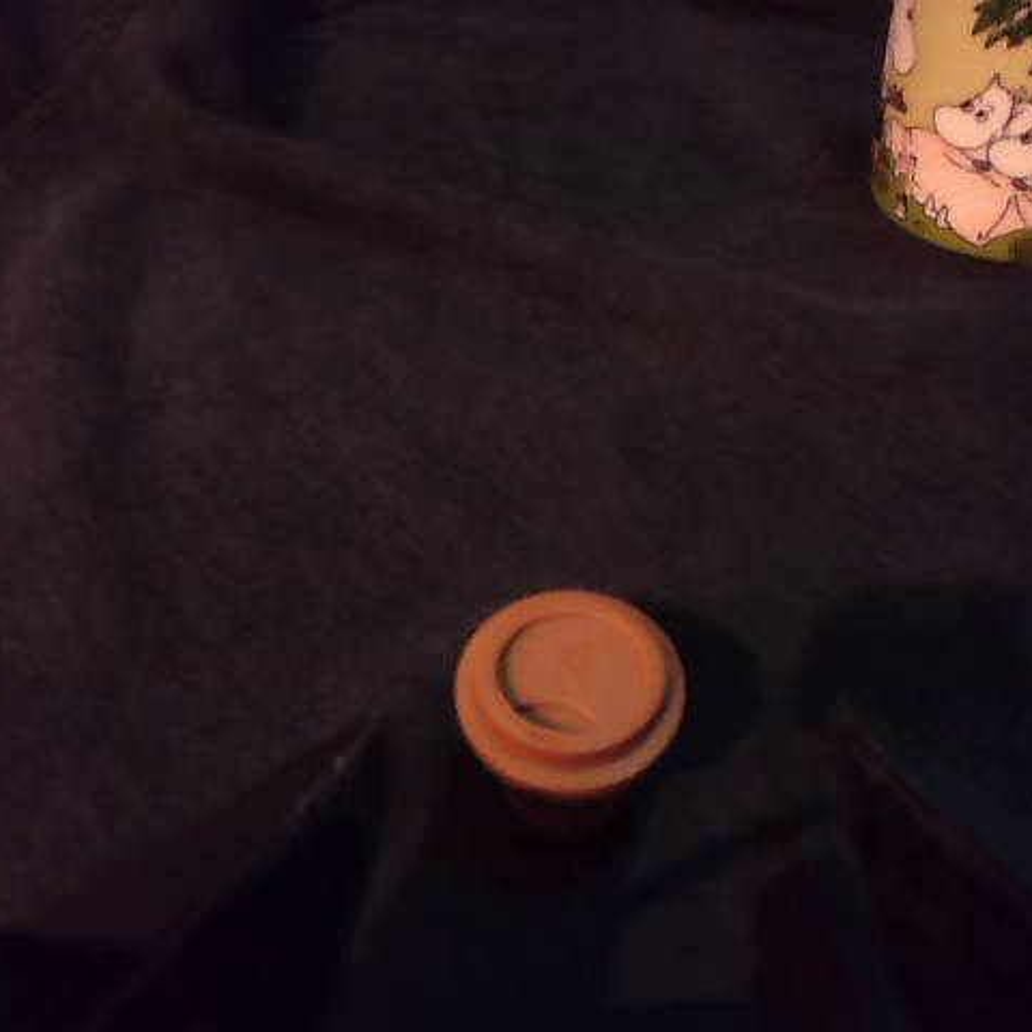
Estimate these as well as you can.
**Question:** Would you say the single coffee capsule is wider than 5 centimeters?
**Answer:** no

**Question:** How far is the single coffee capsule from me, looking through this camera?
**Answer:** approximately 12.0 centimeters

